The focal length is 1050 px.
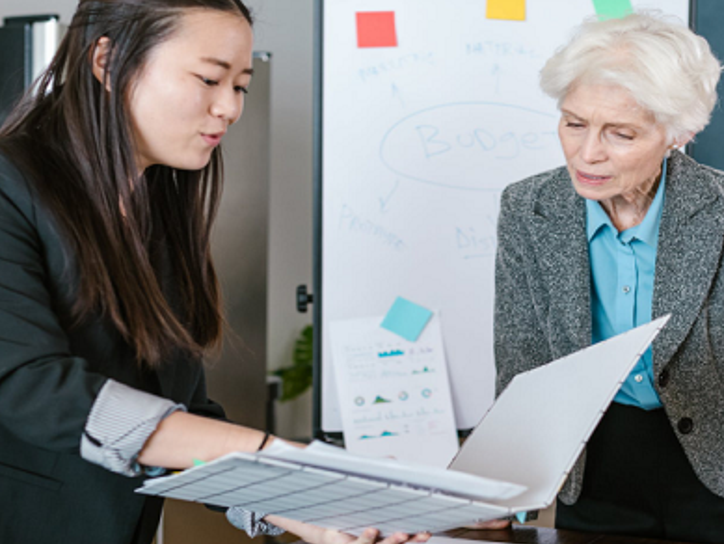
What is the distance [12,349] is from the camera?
38.8 inches

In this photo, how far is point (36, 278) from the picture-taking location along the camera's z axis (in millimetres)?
1057

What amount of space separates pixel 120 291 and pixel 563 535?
0.76 meters

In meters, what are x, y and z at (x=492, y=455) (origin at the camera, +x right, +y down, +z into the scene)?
(0.13, 0.19, 1.06)

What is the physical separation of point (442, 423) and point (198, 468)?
1578 mm

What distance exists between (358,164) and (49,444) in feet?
5.02

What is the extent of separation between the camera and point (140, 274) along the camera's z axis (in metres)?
1.18

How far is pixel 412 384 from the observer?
7.68 feet

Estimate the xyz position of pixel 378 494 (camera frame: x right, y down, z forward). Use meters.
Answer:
(0.01, 0.18, 0.85)

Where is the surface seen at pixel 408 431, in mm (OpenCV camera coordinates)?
(104, 354, 2332)

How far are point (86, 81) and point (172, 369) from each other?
1.13 ft

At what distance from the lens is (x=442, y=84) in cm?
247

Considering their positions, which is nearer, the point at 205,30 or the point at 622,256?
the point at 205,30

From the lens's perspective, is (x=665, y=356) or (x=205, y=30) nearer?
(x=205, y=30)

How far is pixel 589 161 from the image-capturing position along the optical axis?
62.4 inches

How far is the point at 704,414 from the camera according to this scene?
5.20 feet

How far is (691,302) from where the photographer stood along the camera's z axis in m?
1.58

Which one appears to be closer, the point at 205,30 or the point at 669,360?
the point at 205,30

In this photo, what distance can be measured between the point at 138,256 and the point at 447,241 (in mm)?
1337

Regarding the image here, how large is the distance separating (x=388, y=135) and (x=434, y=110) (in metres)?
0.13

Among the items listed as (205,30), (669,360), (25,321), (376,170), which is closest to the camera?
(25,321)

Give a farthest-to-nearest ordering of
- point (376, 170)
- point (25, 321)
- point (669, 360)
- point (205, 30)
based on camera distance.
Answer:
point (376, 170)
point (669, 360)
point (205, 30)
point (25, 321)

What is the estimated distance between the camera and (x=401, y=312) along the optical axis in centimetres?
239
